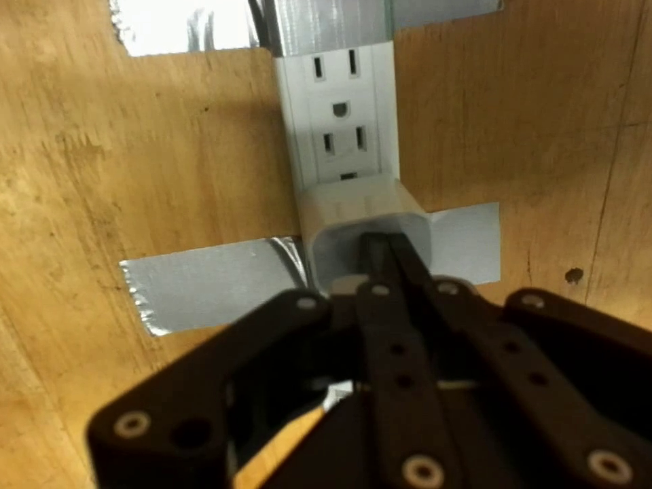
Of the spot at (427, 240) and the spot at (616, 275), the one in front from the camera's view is the spot at (427, 240).
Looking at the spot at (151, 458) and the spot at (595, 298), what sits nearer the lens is the spot at (151, 458).
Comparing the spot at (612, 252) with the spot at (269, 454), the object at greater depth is the spot at (612, 252).
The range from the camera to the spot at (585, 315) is 11.8 centimeters.
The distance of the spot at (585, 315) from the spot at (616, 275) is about 18.5 centimeters.
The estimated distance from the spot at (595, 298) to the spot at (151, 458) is 26.9 centimeters.
